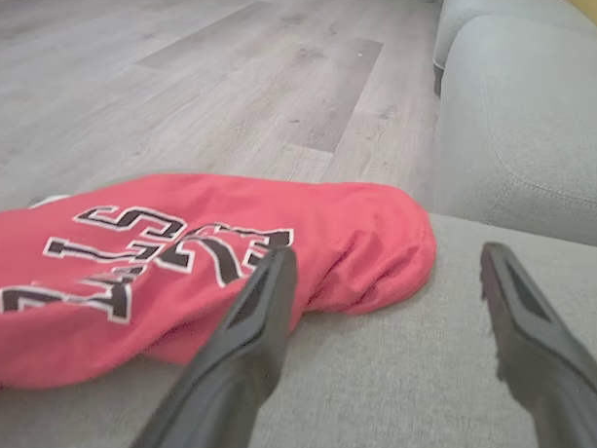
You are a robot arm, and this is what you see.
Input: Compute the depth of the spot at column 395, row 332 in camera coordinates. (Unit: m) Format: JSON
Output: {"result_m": 0.292}
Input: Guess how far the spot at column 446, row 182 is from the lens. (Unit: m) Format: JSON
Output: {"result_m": 0.775}
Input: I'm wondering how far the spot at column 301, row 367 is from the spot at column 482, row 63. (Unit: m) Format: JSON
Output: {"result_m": 0.924}
